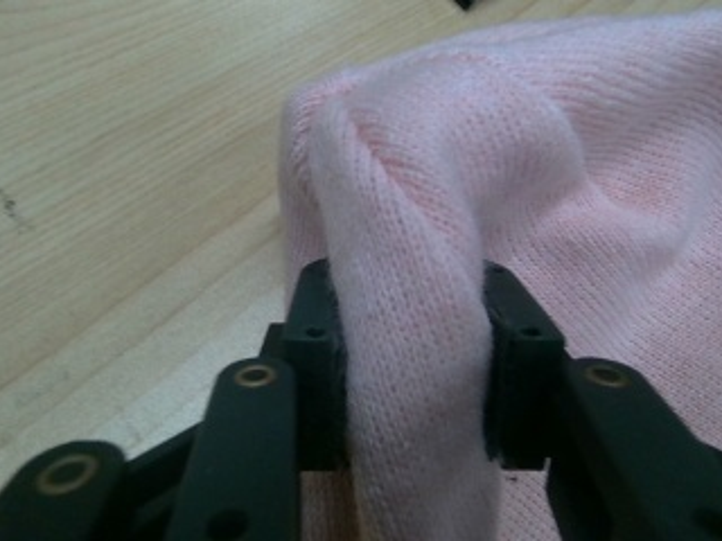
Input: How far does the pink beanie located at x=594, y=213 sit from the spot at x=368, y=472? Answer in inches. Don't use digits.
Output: Three inches.
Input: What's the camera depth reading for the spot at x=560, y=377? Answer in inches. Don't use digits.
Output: Three inches.
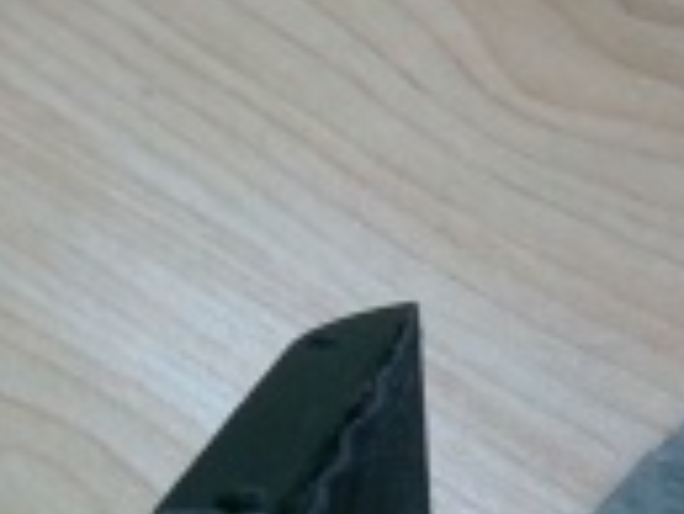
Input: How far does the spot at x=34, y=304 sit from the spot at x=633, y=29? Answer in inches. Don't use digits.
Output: Four inches.
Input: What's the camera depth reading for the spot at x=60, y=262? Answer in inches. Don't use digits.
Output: Seven inches.
